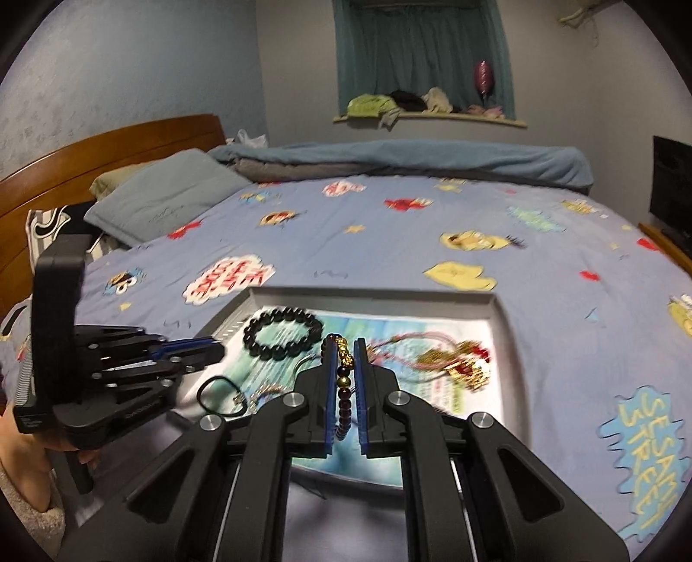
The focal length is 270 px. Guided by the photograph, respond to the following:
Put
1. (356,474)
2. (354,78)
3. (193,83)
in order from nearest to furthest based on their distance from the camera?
1. (356,474)
2. (193,83)
3. (354,78)

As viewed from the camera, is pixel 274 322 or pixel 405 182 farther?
pixel 405 182

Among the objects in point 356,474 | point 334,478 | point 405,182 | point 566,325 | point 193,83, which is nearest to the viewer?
point 334,478

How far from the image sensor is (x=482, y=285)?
1.021 feet

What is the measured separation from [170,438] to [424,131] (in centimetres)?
229.8

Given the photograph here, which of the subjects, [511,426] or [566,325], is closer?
[511,426]

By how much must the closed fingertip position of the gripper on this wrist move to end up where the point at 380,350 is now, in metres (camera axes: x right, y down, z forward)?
(0.035, 0.028, 0.119)

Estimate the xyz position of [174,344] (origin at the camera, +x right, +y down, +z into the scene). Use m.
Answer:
(-0.131, 0.048, 0.174)

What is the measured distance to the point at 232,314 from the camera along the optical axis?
301 mm

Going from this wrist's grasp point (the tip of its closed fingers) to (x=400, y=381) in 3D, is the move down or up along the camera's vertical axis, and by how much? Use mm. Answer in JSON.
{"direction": "down", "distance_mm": 47}

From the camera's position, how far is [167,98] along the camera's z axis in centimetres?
107.3

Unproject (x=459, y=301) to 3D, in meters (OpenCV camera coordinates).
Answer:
(0.120, 0.019, 0.255)

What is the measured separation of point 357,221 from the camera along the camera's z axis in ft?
1.92

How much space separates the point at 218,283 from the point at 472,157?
99.3 centimetres

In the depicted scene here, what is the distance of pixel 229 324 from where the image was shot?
0.30 m

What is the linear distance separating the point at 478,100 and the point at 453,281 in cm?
268.9

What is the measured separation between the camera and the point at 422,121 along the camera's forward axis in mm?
1790

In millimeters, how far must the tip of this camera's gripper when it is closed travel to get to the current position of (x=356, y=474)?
93

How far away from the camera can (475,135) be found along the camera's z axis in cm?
170.2

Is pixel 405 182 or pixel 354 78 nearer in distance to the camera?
pixel 405 182

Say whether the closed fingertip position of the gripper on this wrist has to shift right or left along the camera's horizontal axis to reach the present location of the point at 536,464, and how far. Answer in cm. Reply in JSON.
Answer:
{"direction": "right", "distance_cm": 4.9}

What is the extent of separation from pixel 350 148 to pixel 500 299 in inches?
40.16

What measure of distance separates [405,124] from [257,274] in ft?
6.63

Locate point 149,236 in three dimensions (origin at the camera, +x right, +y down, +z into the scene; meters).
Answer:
(-0.594, -0.144, 0.653)

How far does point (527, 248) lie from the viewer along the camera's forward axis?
38.4 centimetres

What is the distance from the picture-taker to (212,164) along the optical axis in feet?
3.56

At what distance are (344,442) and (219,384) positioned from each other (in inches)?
5.40
